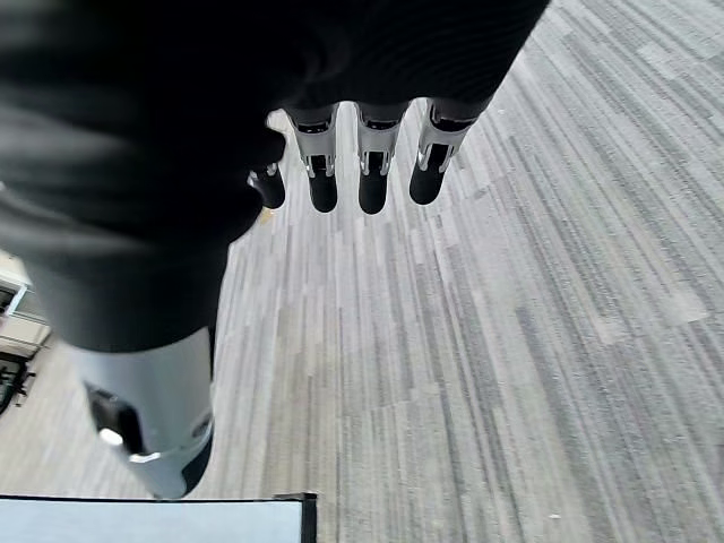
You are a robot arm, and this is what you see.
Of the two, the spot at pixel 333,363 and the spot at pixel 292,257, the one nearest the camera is the spot at pixel 333,363.
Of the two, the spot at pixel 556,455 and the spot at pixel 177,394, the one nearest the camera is the spot at pixel 177,394.
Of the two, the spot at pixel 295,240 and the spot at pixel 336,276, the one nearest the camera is the spot at pixel 336,276.
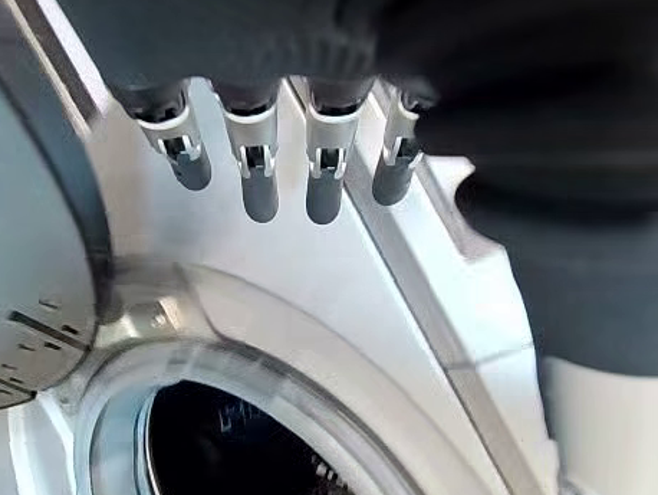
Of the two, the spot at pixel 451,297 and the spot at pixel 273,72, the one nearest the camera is the spot at pixel 273,72.
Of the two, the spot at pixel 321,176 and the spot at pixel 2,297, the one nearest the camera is the spot at pixel 321,176.
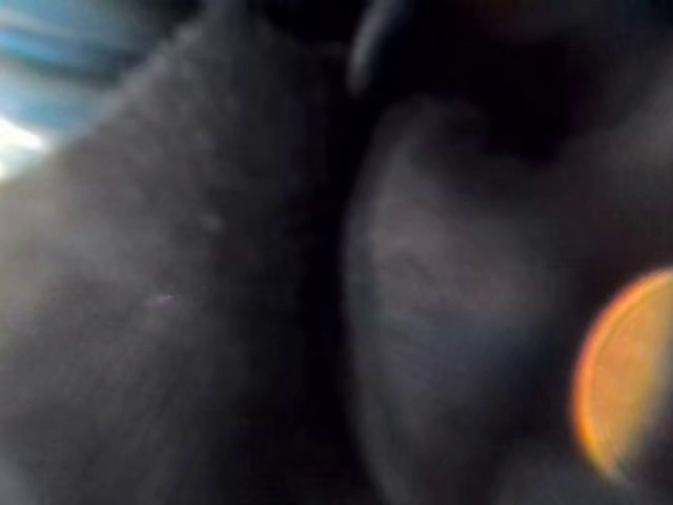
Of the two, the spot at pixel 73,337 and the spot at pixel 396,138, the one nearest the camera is the spot at pixel 73,337.
